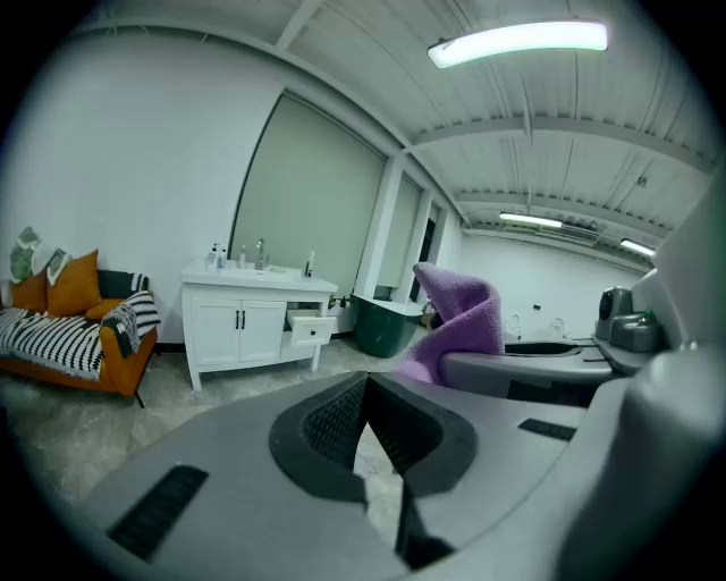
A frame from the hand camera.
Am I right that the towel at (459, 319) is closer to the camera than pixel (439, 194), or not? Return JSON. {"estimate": true}
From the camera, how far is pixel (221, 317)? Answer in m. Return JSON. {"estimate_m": 0.822}
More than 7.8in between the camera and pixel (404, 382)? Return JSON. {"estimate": false}
